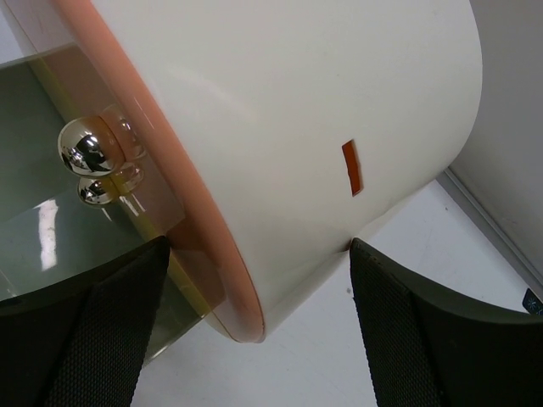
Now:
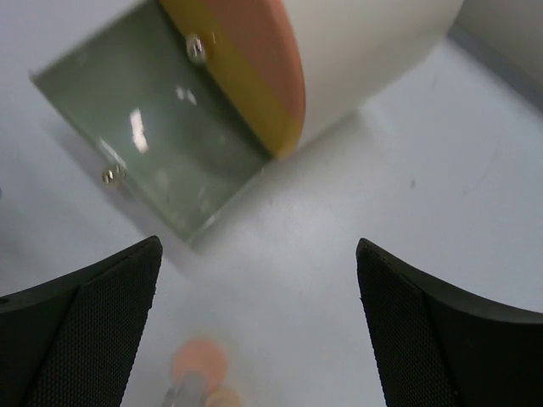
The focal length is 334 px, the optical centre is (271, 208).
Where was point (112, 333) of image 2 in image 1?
on the gripper
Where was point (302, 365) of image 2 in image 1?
out of view
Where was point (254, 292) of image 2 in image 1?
out of view
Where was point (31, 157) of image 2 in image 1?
out of view
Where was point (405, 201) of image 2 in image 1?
[336, 326]
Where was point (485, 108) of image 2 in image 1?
[412, 219]
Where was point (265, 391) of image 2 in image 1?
out of view
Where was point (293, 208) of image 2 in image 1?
[214, 346]
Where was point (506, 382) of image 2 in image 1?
on the gripper
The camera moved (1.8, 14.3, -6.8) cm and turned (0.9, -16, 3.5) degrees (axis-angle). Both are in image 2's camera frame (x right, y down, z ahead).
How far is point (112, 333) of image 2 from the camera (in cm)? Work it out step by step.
Match in image 1: it moves with the camera, so can't triangulate
Depth by eye ≈ 10.5 cm
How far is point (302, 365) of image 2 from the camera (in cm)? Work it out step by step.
Match in image 1: out of view, so can't triangulate
Depth by eye ≈ 36.8 cm
